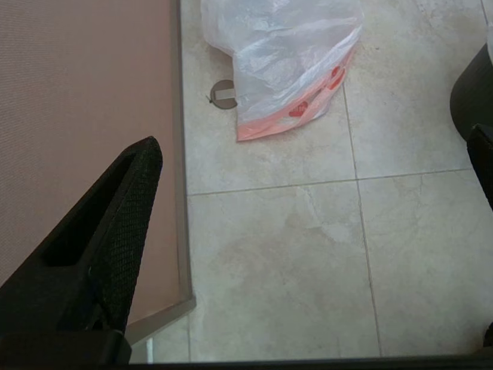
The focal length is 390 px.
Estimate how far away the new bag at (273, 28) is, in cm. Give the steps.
Actual size: about 26.4 cm
Edge pixels: (215, 47), (358, 2)
Apparent size = sqrt((358 - 215)^2 + (47 - 2)^2) = 150 px
Depth = focal length * actual size / apparent size = 390 * 26.4 / 150 = 68.6 cm
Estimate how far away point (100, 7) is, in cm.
47.1
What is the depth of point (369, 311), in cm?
62.9
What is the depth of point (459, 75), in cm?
74.6
